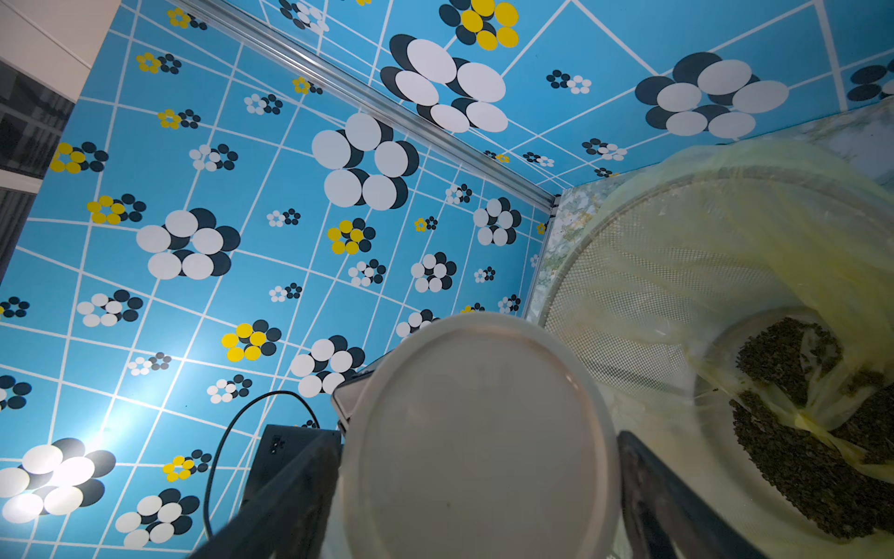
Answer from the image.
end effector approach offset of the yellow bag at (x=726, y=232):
0.178 meters
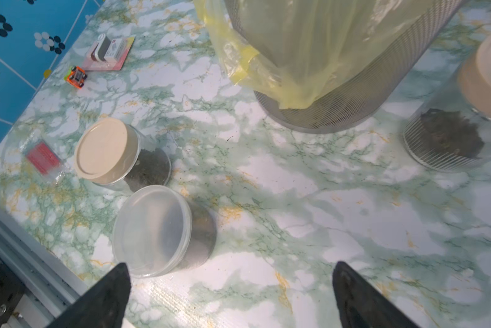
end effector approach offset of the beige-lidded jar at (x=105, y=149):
0.171 meters
